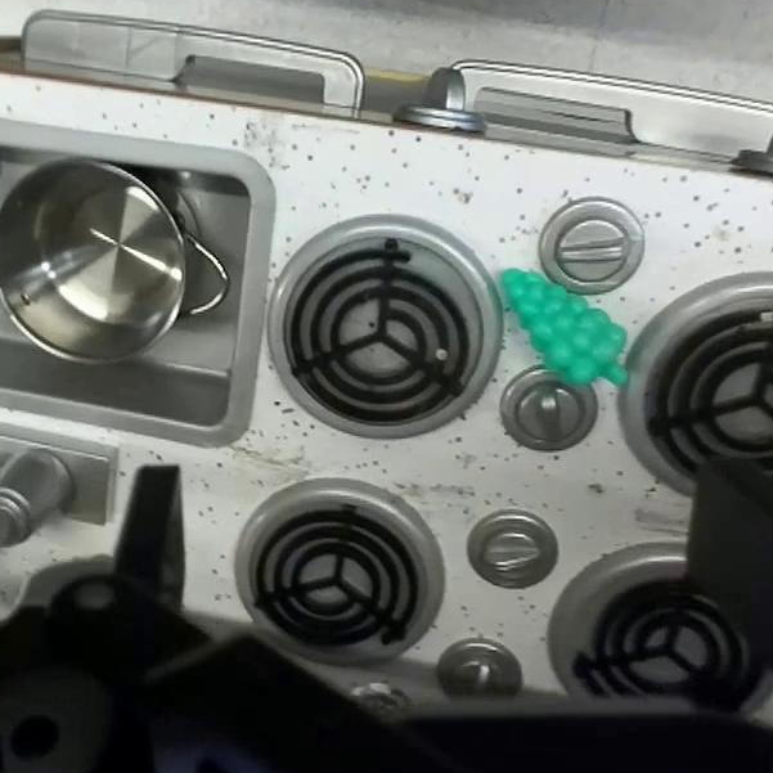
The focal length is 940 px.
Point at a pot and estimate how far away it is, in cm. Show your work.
Pixel: (90, 260)
Edges: (17, 185), (158, 338)
Apparent span = √((158 - 17)² + (338 - 185)²) = 208 px
Real span ≈ 12.8 cm
Depth = focal length × real span / apparent span = 940 × 12.8 / 208 = 57.8 cm
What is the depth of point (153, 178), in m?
0.564
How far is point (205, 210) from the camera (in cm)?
56.7
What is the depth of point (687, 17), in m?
0.988
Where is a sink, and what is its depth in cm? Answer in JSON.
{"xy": [72, 389], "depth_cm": 61.7}
